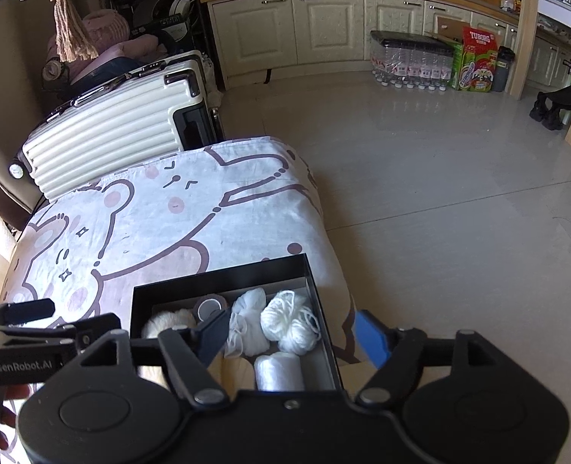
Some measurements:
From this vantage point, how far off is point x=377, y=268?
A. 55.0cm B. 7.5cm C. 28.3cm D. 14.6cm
A. 55.0cm
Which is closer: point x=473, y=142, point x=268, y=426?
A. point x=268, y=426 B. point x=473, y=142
A. point x=268, y=426
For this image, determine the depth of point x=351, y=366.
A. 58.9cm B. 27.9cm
B. 27.9cm
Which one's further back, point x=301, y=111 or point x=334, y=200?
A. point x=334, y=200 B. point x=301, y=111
B. point x=301, y=111
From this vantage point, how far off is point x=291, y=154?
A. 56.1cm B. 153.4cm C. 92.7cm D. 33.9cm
A. 56.1cm
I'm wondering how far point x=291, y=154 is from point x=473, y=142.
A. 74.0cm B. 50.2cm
A. 74.0cm
